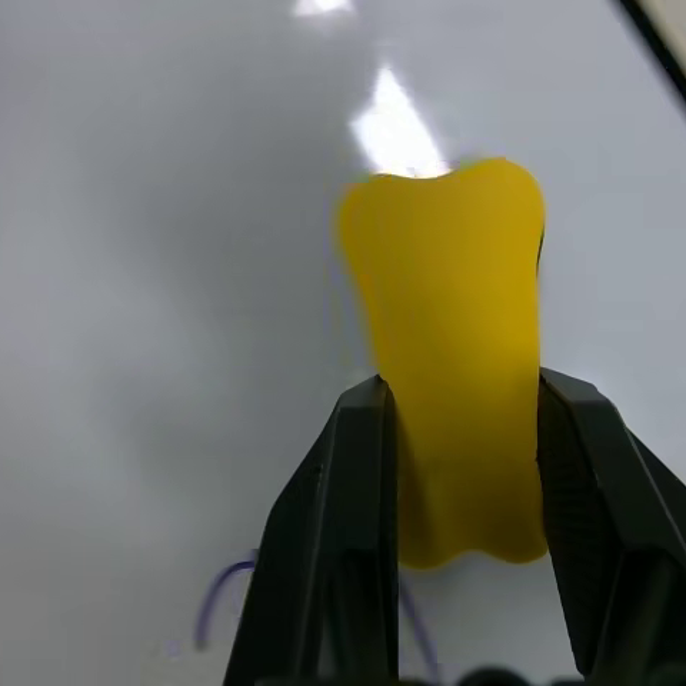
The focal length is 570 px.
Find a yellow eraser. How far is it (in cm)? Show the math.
Location: (450, 345)
Edge pixels: (439, 178), (459, 553)
Span in the image = sqrt((459 - 439)**2 + (553 - 178)**2) = 376 px
Actual span ~ 6.1 cm
Depth = focal length * actual span / span in the image = 570 * 6.1 / 376 = 9.2 cm
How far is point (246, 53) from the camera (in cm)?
11.5
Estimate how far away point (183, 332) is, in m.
0.116
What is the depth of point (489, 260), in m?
0.088
